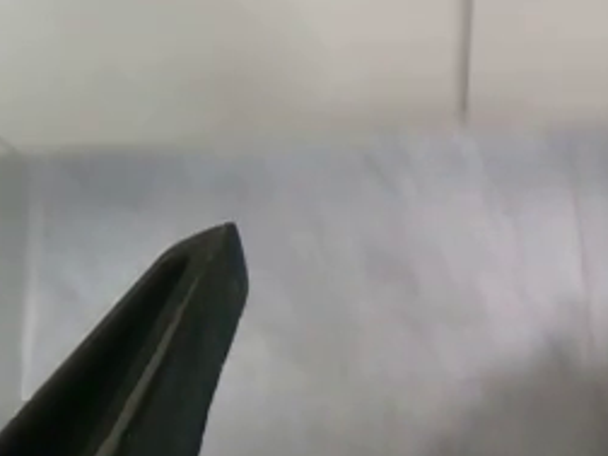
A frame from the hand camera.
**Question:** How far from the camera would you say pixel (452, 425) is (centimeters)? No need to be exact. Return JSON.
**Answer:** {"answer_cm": 72}

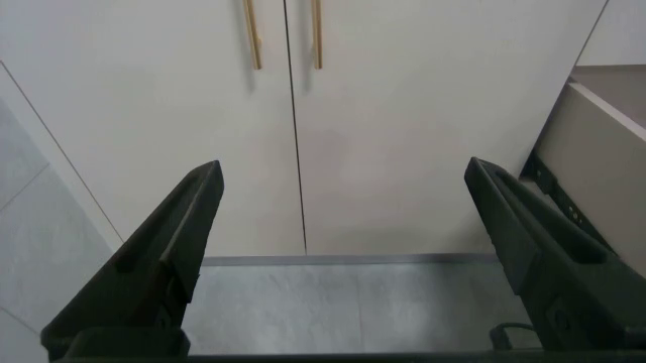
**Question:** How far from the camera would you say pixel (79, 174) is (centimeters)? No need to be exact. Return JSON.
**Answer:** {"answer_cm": 55}

